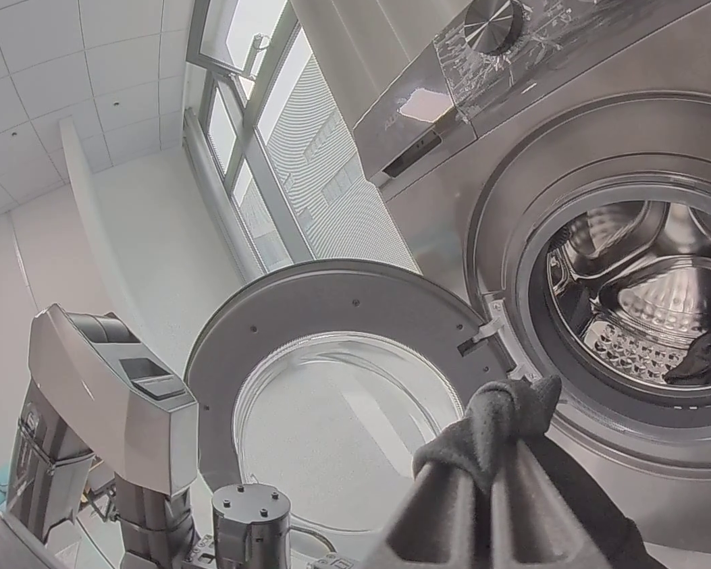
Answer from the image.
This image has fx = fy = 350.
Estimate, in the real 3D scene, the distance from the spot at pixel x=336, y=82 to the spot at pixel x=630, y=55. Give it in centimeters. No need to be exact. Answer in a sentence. The vector from the spot at pixel x=336, y=82 to the spot at pixel x=630, y=55 has a length of 127 cm.
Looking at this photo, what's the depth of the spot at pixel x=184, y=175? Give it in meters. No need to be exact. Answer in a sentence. Along the camera's viewing axis, the spot at pixel x=184, y=175 is 3.86 m out.
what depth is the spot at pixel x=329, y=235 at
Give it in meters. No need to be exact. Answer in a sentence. Relative to the camera, the spot at pixel x=329, y=235 sits at a depth of 2.45 m.
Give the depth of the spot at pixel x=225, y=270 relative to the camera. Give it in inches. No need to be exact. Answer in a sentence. The z-distance from the camera to the spot at pixel x=225, y=270 is 149 in.
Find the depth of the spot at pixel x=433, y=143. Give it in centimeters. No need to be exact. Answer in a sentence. The z-distance from the camera to the spot at pixel x=433, y=143 is 37 cm.
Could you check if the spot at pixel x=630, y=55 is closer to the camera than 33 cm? Yes
